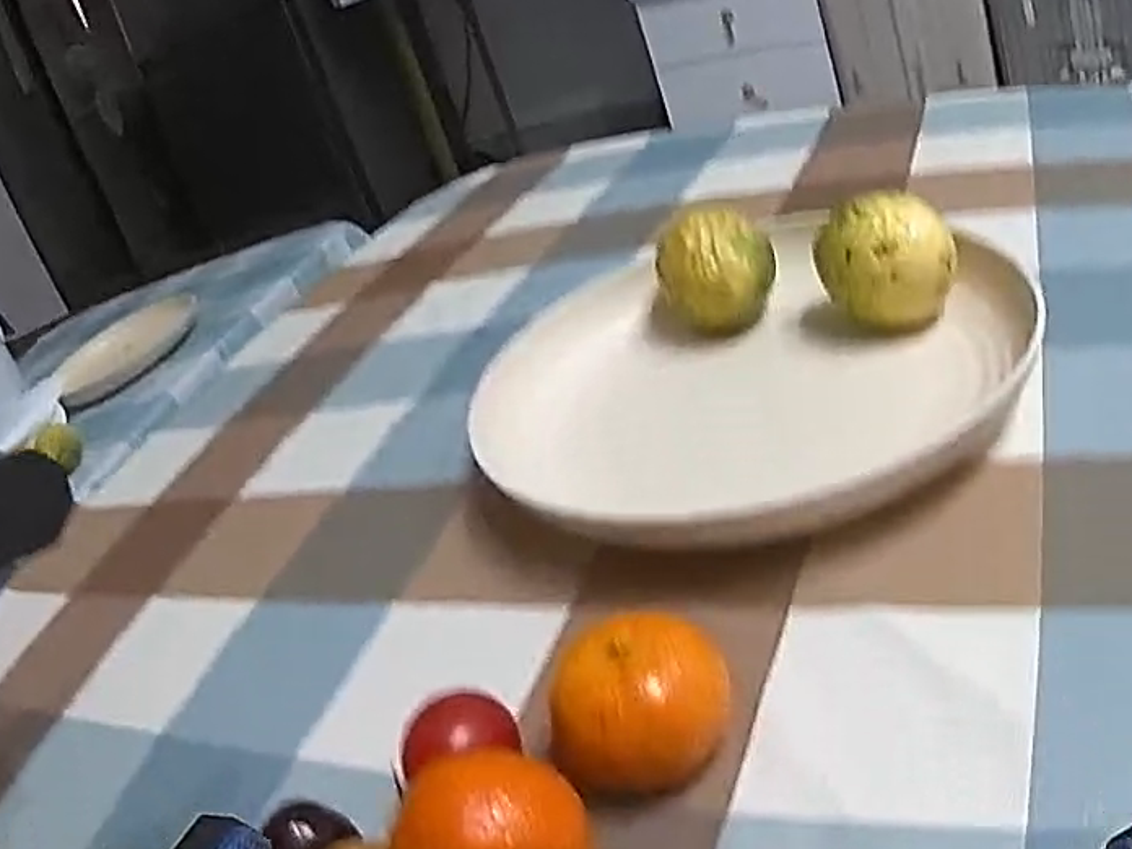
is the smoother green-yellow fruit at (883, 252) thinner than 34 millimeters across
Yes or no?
No
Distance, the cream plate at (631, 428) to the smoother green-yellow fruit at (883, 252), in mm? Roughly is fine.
109
